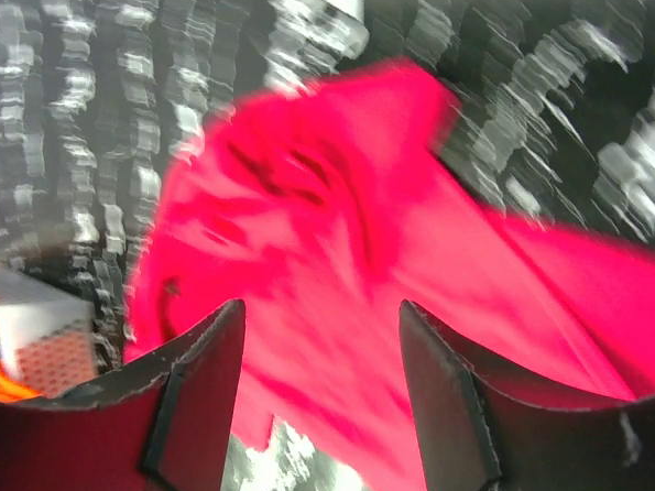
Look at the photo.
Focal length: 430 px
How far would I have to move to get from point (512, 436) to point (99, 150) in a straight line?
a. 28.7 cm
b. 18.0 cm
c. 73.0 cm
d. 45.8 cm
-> d
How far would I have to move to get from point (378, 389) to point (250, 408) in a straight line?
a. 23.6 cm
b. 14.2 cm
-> b
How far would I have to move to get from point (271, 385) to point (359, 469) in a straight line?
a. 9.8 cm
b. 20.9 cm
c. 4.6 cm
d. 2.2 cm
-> a
